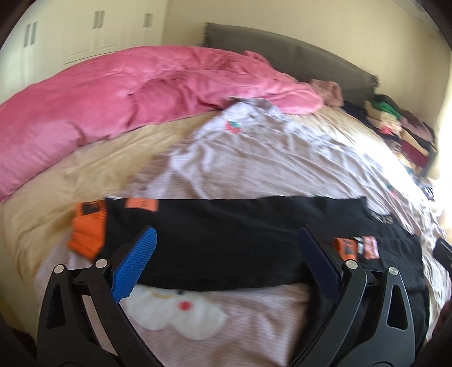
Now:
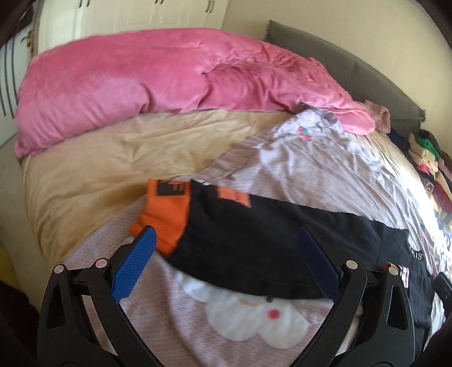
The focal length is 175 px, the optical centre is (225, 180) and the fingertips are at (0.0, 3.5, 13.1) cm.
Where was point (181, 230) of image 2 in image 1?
[101, 239]
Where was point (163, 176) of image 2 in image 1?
[95, 199]
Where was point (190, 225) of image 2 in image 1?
[108, 234]
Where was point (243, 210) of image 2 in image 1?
[148, 214]
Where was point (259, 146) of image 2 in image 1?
[175, 152]
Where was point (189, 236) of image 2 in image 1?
[107, 243]
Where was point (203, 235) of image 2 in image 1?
[117, 241]
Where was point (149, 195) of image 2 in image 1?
[77, 216]
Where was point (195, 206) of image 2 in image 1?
[109, 218]
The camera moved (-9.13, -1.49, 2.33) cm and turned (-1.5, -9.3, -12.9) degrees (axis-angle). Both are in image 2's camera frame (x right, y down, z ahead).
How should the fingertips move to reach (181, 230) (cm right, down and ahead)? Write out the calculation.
Match in image 1: (101, 239)
Lens distortion: too large to triangulate
Depth ≈ 16.6 cm
Right of the camera ≈ -4.4 cm
Down from the camera ≈ 5.0 cm
From the fingertips = (right, down, depth) - fingertips = (-4.4, 5.0, 16.6) - (0.0, 3.5, 13.1) = (-4.4, 1.5, 3.5) cm
Would the fingertips close on that exact spot? no
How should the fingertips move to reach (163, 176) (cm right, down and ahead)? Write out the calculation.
Match in image 1: (95, 199)
Lens distortion: too large to triangulate
Depth ≈ 24.4 cm
Right of the camera ≈ -9.0 cm
Down from the camera ≈ -0.6 cm
From the fingertips = (right, down, depth) - fingertips = (-9.0, -0.6, 24.4) - (0.0, 3.5, 13.1) = (-9.0, -4.1, 11.3) cm
Would the fingertips close on that exact spot? no
